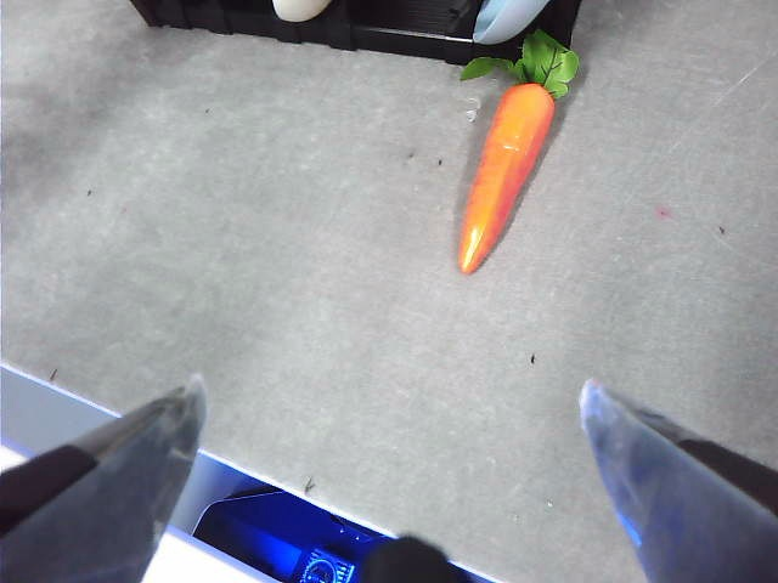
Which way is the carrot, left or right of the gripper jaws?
right
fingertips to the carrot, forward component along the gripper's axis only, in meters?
0.308
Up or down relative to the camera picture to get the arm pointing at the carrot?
up
